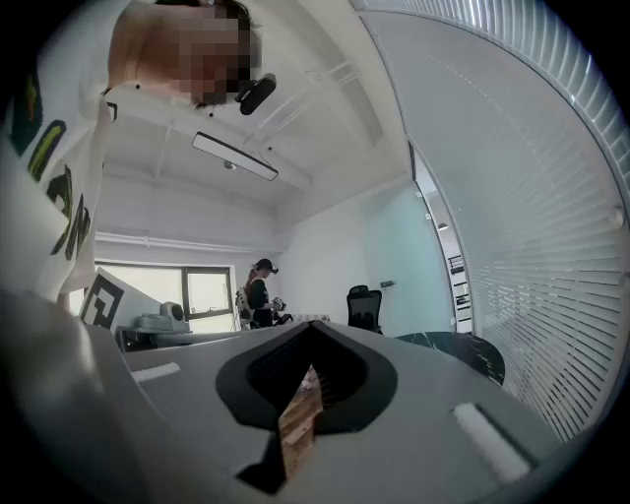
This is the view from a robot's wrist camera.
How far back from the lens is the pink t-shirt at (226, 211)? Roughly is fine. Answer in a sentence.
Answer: I can't spot any pink t-shirt.
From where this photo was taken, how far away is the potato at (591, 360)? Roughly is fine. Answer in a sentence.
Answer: I can't answer that: there isn't a potato in the photo.
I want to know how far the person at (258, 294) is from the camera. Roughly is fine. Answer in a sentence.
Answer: The z-distance from the camera to the person at (258, 294) is 1.6 m.
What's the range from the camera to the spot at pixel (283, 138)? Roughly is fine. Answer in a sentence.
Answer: The spot at pixel (283, 138) is at a depth of 2.1 m.
